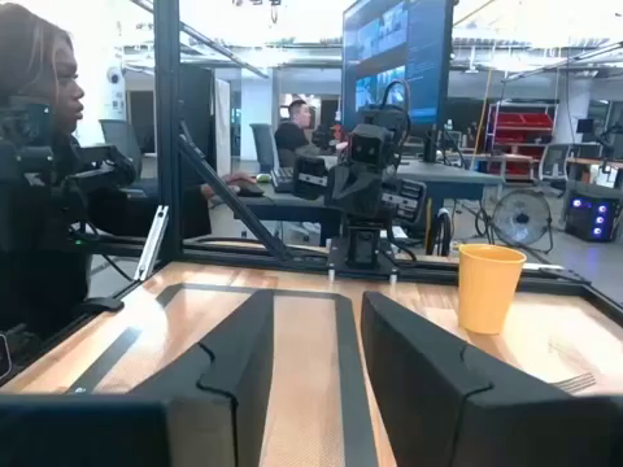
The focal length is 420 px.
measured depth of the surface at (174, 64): 69.6 cm
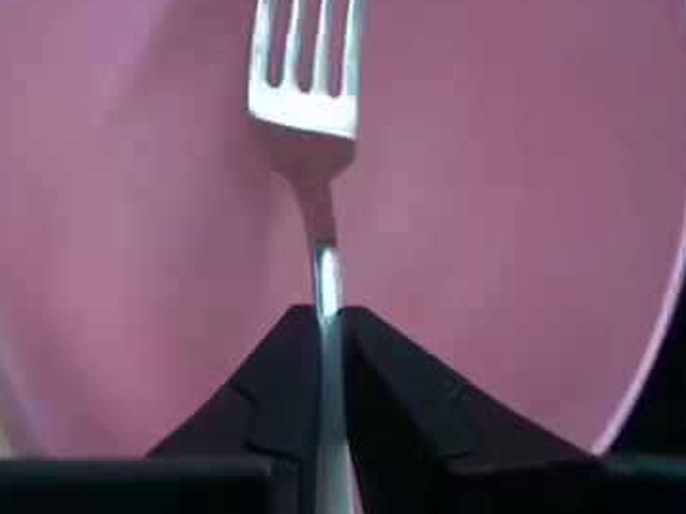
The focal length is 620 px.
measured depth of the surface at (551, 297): 16.1 cm
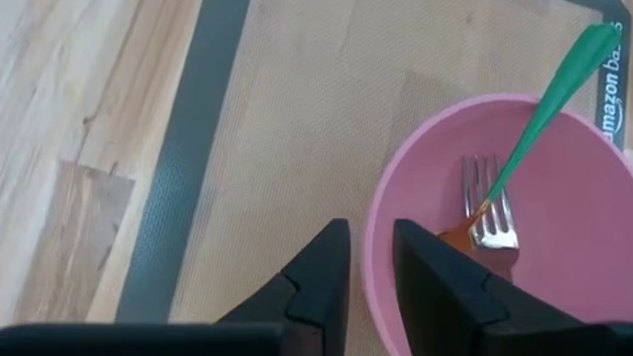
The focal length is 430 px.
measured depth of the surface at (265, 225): 25.0 cm
